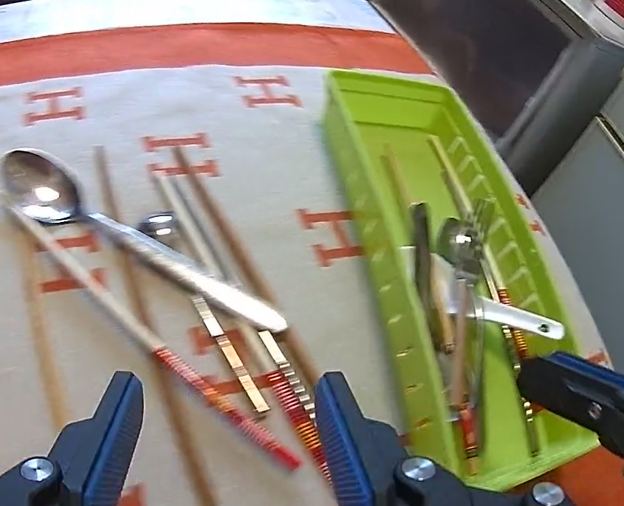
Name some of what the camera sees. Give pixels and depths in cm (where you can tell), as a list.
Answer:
- small spoon (159, 224): 26.3 cm
- large steel spoon (125, 239): 25.0 cm
- green utensil tray (344, 104)

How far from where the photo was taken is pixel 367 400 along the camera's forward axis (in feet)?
0.792

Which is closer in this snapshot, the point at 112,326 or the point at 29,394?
the point at 29,394

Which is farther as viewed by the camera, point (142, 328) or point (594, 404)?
point (142, 328)

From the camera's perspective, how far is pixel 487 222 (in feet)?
1.070

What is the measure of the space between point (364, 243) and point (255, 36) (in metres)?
0.253

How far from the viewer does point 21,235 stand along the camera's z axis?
0.769 ft

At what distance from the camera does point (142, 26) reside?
382 millimetres

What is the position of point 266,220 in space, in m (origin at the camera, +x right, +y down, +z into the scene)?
(-0.029, -0.021, 0.290)

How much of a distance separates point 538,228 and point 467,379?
19.0 cm

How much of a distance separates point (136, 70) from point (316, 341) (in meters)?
0.267

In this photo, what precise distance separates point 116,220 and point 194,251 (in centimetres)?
5.4

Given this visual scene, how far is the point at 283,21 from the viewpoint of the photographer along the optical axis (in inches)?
17.80

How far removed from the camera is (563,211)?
697mm

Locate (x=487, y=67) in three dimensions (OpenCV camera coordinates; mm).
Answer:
(345, -347, 774)

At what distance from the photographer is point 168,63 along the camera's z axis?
356 millimetres

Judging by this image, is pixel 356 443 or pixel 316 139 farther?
pixel 316 139

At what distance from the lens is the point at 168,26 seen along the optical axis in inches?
15.33
